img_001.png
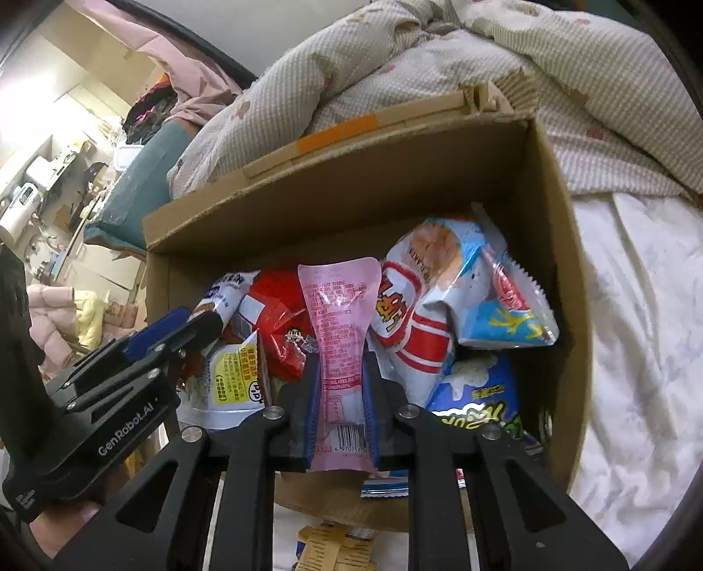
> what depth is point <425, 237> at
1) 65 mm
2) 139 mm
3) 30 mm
2) 139 mm
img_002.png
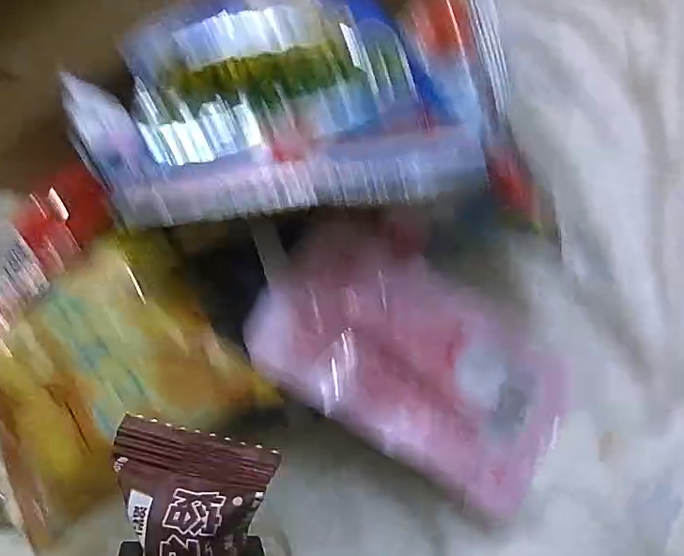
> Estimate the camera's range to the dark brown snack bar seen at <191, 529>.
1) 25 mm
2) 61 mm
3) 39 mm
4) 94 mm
4) 94 mm
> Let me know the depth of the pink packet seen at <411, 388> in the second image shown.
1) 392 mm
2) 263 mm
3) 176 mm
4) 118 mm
2) 263 mm
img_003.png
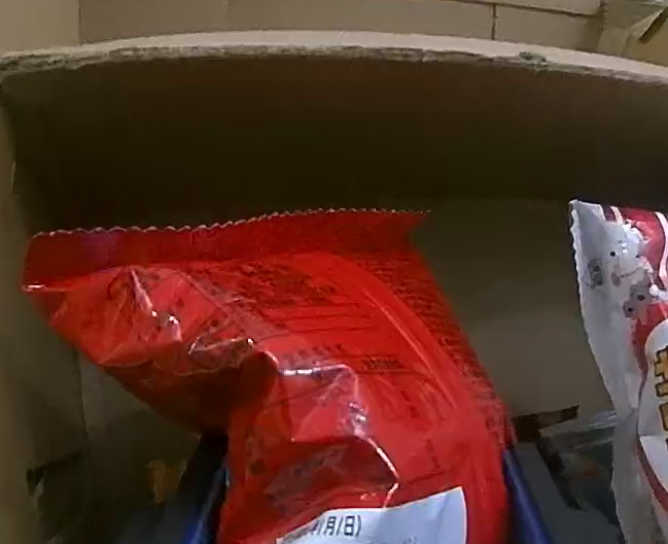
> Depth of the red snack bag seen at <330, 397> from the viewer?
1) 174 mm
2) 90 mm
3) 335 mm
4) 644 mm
2) 90 mm
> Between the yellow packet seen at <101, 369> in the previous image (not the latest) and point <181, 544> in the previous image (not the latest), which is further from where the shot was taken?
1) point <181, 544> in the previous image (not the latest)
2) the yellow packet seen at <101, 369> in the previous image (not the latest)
2) the yellow packet seen at <101, 369> in the previous image (not the latest)
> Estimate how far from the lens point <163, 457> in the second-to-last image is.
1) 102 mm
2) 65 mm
1) 102 mm
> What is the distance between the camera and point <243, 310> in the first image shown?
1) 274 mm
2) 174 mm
2) 174 mm
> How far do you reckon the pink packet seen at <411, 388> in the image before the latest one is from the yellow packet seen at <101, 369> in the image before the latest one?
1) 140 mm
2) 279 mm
1) 140 mm
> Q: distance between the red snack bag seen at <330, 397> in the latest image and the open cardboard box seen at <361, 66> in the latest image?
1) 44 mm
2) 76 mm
2) 76 mm
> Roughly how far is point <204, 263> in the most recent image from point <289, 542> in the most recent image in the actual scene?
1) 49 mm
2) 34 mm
1) 49 mm
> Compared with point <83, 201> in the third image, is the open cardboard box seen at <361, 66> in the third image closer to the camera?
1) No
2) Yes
2) Yes
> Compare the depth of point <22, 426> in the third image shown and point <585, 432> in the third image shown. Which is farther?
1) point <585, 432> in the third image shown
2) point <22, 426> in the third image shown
1) point <585, 432> in the third image shown
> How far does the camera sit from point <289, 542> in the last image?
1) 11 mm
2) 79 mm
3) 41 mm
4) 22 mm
2) 79 mm
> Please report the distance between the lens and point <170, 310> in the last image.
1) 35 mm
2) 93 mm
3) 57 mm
2) 93 mm
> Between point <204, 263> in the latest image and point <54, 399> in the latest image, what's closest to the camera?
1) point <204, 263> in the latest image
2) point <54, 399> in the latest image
1) point <204, 263> in the latest image
